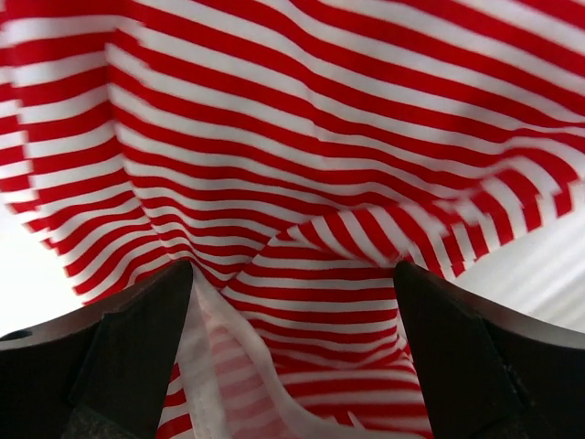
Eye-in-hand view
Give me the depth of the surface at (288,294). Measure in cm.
14.4
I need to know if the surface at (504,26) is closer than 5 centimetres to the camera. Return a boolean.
false
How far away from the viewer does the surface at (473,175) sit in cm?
13.1
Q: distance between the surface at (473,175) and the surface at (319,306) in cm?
7.7
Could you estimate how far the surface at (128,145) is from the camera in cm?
11.9
